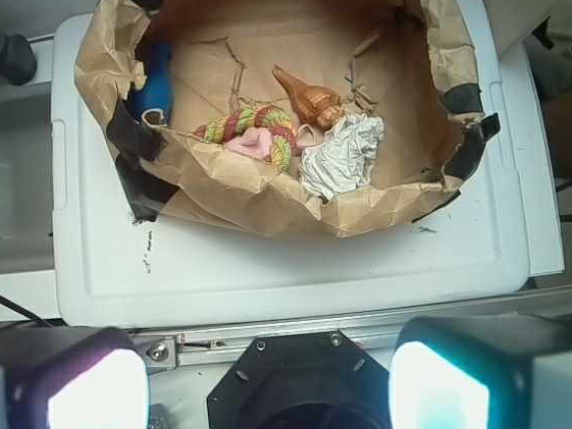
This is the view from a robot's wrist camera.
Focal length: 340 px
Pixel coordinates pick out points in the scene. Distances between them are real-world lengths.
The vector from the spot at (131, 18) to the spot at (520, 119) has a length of 328 millimetres.
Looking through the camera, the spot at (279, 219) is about 186 millimetres away.
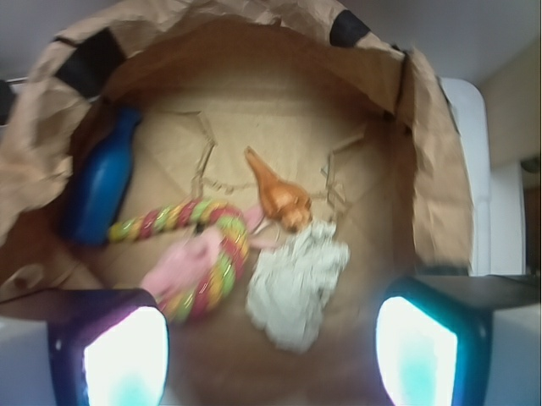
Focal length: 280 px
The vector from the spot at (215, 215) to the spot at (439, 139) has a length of 137 millimetres.
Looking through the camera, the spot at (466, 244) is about 121 millimetres away.
